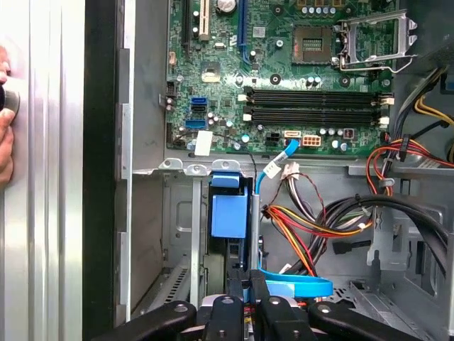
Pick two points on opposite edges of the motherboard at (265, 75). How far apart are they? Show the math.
Physical size ≈ 24.7 cm
Opposite edges: (167, 72), (391, 79)
Size in pixels = √((391 - 167)² + (79 - 72)²) = 224 px
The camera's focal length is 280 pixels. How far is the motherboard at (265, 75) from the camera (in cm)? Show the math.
Depth = focal length · physical size / size in pixels = 280 · 24.7 / 224 = 30.9 cm
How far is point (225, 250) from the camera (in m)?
0.181
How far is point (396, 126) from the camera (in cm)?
29.8
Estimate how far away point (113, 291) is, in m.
0.166
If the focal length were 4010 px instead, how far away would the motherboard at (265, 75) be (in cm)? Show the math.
Depth = focal length · physical size / size in pixels = 4010 · 24.7 / 224 = 442.2 cm
